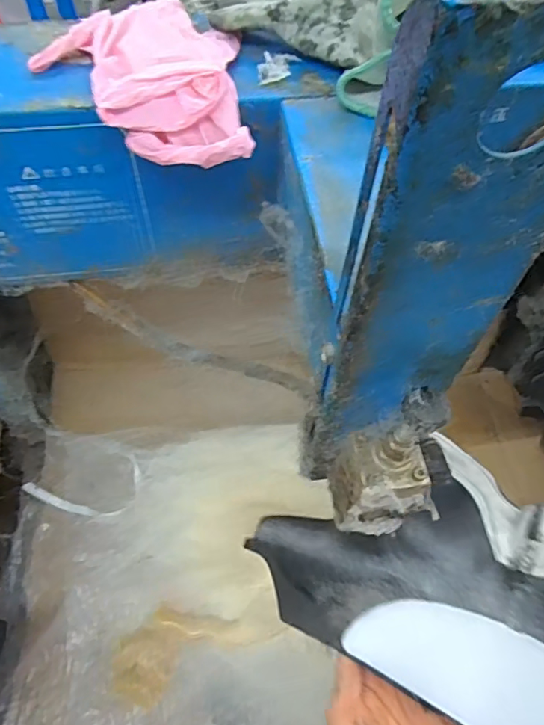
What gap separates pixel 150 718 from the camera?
519 mm

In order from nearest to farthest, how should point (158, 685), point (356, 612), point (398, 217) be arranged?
1. point (398, 217)
2. point (356, 612)
3. point (158, 685)

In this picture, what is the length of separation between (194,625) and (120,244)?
405 millimetres

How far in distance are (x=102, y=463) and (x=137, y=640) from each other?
203mm

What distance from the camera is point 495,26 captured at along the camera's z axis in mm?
110

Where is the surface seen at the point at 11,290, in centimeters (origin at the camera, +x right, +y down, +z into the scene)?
(-21.7, -6.0, 42.9)

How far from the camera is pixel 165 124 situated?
307 millimetres

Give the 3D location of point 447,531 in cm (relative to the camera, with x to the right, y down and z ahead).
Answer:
(13.6, 13.1, 40.9)

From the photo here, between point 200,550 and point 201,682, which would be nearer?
point 201,682

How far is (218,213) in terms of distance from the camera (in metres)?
0.392

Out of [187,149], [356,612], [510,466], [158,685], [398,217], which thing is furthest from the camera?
[510,466]

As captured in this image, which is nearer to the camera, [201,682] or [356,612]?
[356,612]

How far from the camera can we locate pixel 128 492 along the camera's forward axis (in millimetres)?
633

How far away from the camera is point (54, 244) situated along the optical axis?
0.391 meters

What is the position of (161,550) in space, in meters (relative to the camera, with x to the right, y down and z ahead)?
(-0.128, 0.216, 0.600)

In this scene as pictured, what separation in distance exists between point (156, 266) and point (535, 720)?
40.5cm

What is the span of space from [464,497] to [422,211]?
0.335 metres

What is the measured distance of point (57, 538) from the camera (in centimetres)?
59.9

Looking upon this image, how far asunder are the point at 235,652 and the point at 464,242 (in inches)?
20.83

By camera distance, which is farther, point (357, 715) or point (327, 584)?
point (327, 584)

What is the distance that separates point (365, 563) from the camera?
1.331 ft

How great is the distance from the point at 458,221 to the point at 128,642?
0.561m

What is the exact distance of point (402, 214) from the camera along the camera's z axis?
15.1 cm
